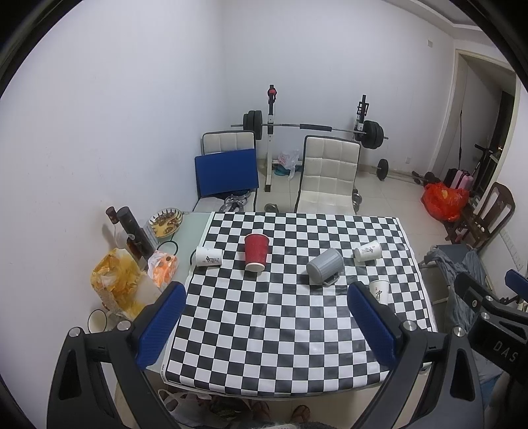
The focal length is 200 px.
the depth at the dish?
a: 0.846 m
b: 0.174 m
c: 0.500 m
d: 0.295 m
a
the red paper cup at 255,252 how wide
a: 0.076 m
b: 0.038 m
a
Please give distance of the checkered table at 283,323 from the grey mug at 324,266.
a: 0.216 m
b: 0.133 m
a
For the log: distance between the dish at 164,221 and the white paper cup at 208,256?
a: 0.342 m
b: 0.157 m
a
